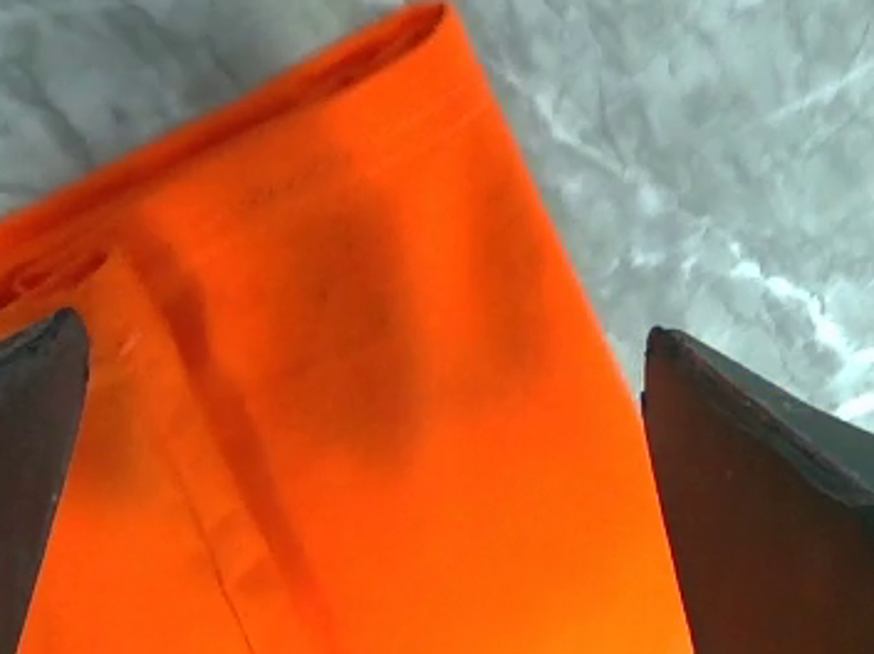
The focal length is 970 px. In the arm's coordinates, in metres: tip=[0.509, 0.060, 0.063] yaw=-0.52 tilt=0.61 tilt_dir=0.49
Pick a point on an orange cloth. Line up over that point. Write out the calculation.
Orange cloth: pixel (357, 575)
Where the gripper would land: (297, 248)
Gap right in the image ≈ 0.011 m
Gap up in the image ≈ -0.084 m
Image right, in the arm's axes = (cos(yaw), sin(yaw)) = (cos(-0.52), sin(-0.52)) = (0.868, -0.497)
Image up, in the arm's axes = (-sin(yaw), cos(yaw)) = (0.497, 0.868)
Move = gap right · image right + gap up · image up = 0.011 · (0.868, -0.497) + (-0.084) · (0.497, 0.868) = (-0.032, -0.078) m
New position = tip + move = (0.509, 0.060) + (-0.032, -0.078) = (0.477, -0.018) m
Distance to move = √((-0.032)² + (-0.078)²) = 0.084 m
Lined up to begin with (within 0.02 m)? 0.084 ≥ 0.02, so no
